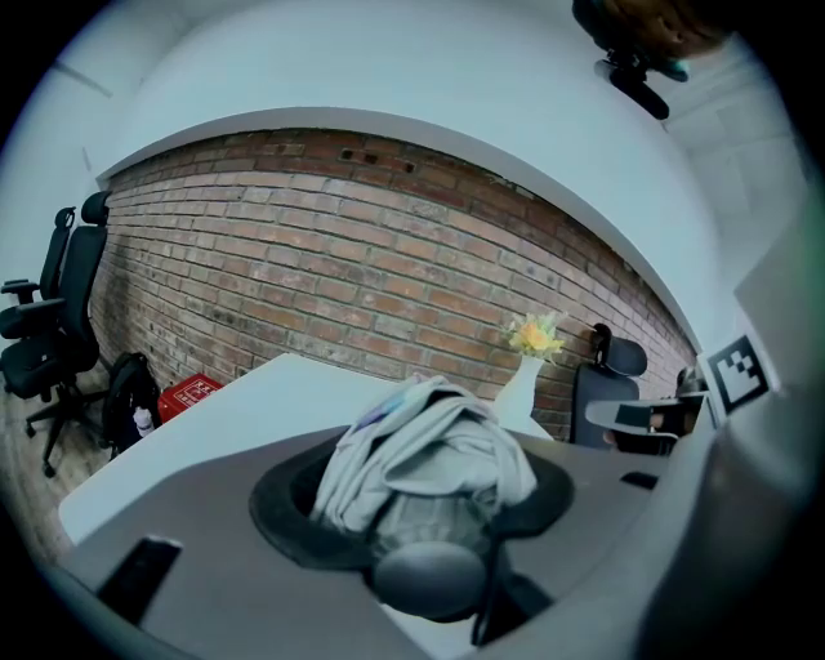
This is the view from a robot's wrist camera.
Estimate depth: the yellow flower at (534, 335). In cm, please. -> The range from the camera to the yellow flower at (534, 335) is 38.2 centimetres.
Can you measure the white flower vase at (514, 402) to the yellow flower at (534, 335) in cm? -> The yellow flower at (534, 335) lies at a distance from the white flower vase at (514, 402) of about 18.7 centimetres.
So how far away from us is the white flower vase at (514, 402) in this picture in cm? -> The white flower vase at (514, 402) lies at roughly 44.9 centimetres from the camera.
